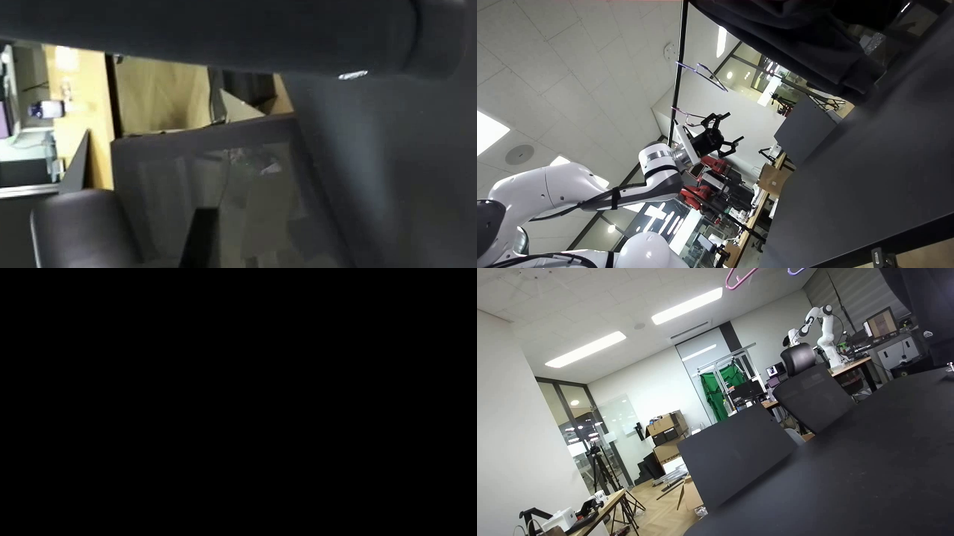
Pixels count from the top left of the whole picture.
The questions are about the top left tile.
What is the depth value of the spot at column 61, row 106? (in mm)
about 2004 mm

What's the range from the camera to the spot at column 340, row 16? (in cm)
about 40.3 cm

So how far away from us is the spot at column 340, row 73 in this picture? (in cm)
about 42.2 cm

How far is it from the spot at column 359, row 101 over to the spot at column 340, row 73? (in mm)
about 367 mm

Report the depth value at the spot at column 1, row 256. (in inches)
about 86.1 in

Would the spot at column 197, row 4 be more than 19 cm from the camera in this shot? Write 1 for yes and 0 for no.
1

